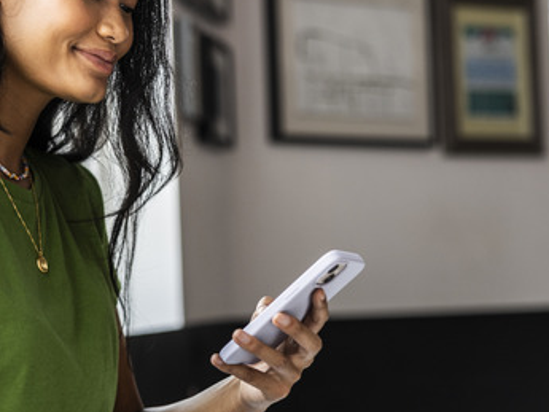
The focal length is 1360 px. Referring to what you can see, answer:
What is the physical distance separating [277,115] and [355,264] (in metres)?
2.49

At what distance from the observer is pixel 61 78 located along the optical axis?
1379mm

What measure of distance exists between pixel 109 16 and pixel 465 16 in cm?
301

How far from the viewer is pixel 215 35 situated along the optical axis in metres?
3.50

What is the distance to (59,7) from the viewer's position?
1.36m

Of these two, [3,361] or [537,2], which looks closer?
[3,361]

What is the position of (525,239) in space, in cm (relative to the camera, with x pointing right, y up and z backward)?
(79, -10, -434)

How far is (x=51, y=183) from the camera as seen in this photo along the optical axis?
153 cm

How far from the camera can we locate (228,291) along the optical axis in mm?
3573

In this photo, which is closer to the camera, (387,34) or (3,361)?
(3,361)

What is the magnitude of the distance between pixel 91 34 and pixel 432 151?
287 cm

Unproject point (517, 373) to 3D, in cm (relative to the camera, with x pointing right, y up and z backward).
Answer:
(74, -51, -419)

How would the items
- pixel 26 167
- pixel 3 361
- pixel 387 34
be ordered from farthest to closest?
pixel 387 34 → pixel 26 167 → pixel 3 361

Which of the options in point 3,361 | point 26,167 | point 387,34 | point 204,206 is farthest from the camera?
point 387,34

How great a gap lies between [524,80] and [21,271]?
333cm

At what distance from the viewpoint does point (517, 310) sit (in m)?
4.24

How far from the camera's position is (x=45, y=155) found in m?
1.57

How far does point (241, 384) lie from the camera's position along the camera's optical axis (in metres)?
1.51

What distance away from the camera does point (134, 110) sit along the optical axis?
1602 millimetres

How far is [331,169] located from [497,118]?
710mm

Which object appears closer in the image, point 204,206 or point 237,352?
point 237,352

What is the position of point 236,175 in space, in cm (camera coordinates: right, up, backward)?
(-10, 8, -368)

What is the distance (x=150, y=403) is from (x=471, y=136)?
1.92 metres
